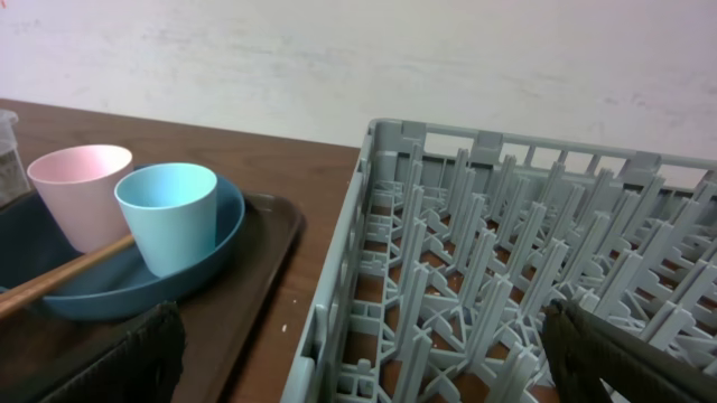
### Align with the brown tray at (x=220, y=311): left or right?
left

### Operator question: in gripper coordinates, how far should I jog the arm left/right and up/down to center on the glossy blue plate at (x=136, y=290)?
left by 6.0 inches; down by 3.5 inches

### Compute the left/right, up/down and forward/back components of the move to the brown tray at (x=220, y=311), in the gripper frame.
left by 4.4 inches; down by 5.4 inches; forward by 6.3 inches

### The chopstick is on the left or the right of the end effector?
left

